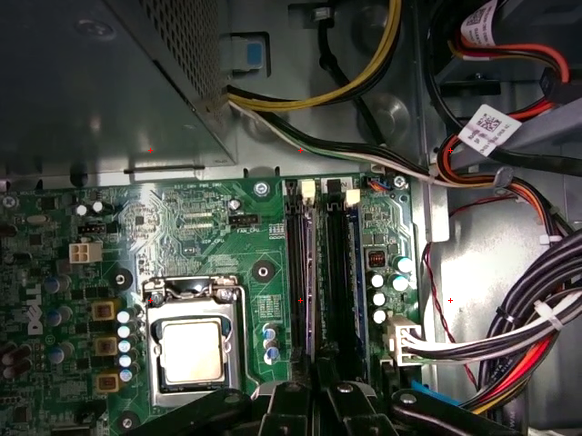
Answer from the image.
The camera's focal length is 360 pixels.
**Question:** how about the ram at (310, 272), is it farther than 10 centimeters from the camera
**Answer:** yes

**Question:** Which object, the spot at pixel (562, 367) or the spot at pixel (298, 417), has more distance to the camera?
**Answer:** The spot at pixel (562, 367).

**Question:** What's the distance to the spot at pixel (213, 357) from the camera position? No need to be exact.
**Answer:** The spot at pixel (213, 357) sits about 18 centimeters away.

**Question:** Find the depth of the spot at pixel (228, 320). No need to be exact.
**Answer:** Its depth is about 18 centimeters.

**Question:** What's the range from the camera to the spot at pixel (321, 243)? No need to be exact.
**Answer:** Close to 18 centimeters.

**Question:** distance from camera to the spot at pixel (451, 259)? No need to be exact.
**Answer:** The camera is 20 centimeters from the spot at pixel (451, 259).

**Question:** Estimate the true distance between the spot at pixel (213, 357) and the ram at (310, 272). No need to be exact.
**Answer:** Looks like 7 centimeters.

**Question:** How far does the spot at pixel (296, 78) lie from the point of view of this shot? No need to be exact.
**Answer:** About 20 centimeters from the camera.

